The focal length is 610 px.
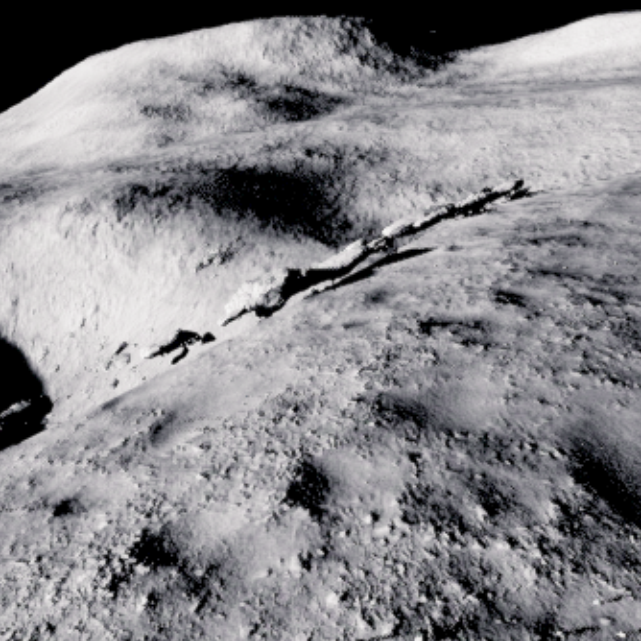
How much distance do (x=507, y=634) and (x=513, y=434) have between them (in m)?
1.80

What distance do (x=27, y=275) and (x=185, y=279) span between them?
1951cm

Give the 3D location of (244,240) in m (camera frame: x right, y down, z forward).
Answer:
(-8.00, -8.54, 67.71)

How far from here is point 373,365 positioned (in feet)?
20.2

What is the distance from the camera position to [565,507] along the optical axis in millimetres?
3502

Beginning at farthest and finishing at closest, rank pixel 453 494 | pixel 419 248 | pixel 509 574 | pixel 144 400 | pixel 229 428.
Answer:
pixel 419 248, pixel 144 400, pixel 229 428, pixel 453 494, pixel 509 574

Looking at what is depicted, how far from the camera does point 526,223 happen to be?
11855 millimetres

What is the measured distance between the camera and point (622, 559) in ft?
9.98

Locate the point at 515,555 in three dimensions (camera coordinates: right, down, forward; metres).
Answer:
(1.06, 1.27, 3.21)

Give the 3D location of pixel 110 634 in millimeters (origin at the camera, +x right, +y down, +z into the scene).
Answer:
(-1069, 1616, 3214)

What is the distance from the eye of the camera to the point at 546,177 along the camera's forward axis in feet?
239

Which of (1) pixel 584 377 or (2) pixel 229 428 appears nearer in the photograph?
(1) pixel 584 377

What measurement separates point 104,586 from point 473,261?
7.56m

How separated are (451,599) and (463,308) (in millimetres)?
4662

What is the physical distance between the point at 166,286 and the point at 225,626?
63.3 m

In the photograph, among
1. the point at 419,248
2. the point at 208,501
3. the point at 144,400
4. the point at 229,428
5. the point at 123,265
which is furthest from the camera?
the point at 123,265

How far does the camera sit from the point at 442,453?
168 inches

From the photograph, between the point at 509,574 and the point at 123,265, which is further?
the point at 123,265

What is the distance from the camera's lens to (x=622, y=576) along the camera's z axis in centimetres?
293

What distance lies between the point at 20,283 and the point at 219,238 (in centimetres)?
2242

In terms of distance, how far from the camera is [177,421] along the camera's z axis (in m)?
6.15

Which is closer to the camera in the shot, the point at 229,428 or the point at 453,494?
the point at 453,494

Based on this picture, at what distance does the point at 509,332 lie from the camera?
6.21 m
